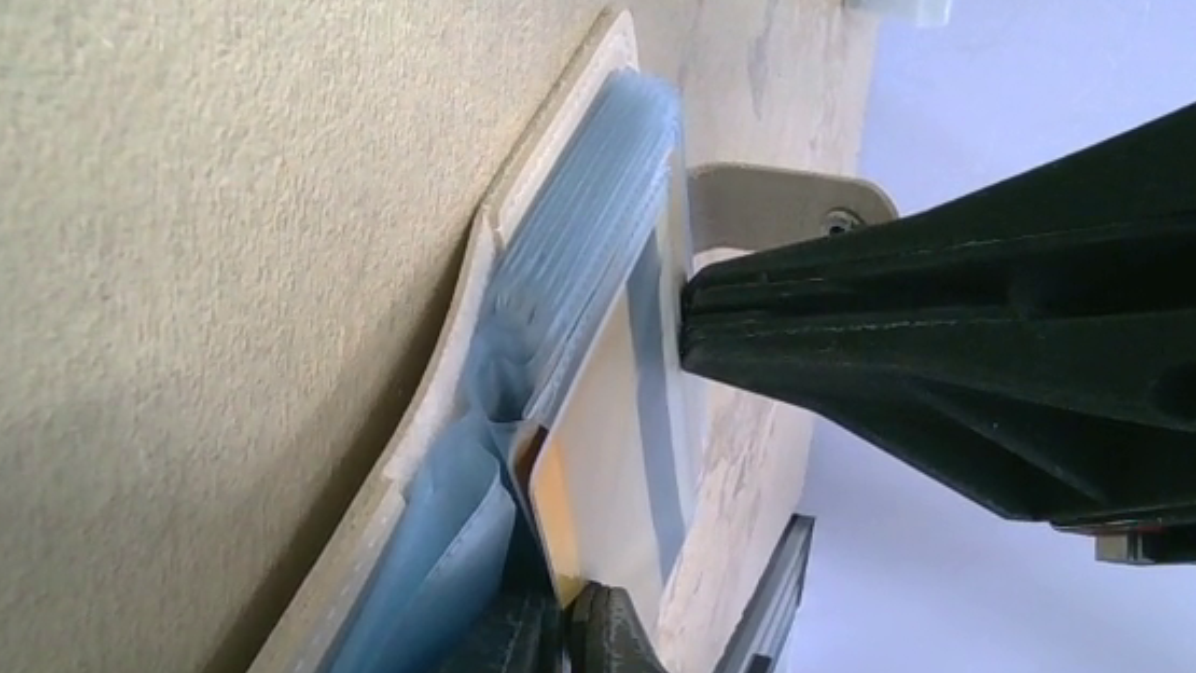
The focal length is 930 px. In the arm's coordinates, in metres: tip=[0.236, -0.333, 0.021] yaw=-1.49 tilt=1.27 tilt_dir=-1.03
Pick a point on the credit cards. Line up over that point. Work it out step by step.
Credit cards: pixel (548, 488)
Going straight down, the gripper lands at: (568, 598)
Error right in the picture ≈ -0.006 m
Error up in the picture ≈ 0.023 m
Picture right, in the arm's axes = (cos(yaw), sin(yaw)) = (cos(-1.49), sin(-1.49)) = (0.081, -0.997)
Picture up, in the arm's axes = (-sin(yaw), cos(yaw)) = (0.997, 0.081)
Move = error right × picture right + error up × picture up = -0.006 × (0.081, -0.997) + 0.023 × (0.997, 0.081) = (0.022, 0.008) m
Target = tip + move = (0.236, -0.333) + (0.022, 0.008) = (0.258, -0.325) m
Distance to move = √(0.022² + 0.008²) = 0.023 m
Lined up already (within 0.02 m)? 0.023 ≥ 0.02, so no
